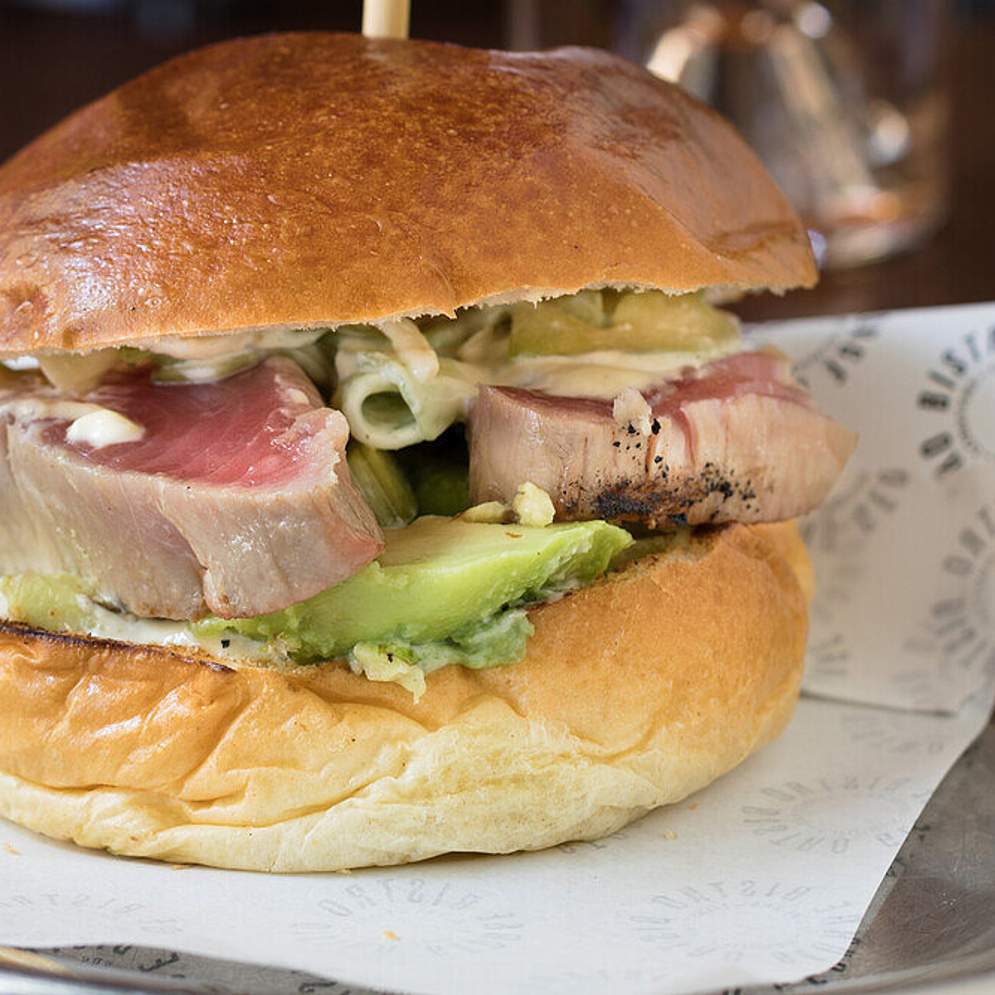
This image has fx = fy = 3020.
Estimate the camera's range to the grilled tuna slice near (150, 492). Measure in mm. Somewhere near 333 millimetres.
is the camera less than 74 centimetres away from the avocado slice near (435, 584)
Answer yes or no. yes
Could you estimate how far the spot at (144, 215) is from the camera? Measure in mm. The spot at (144, 215) sits about 337 millimetres away.
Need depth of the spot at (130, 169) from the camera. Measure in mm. I'd estimate 345 millimetres.
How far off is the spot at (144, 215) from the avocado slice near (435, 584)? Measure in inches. It's about 2 inches.
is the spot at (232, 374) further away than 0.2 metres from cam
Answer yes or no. yes
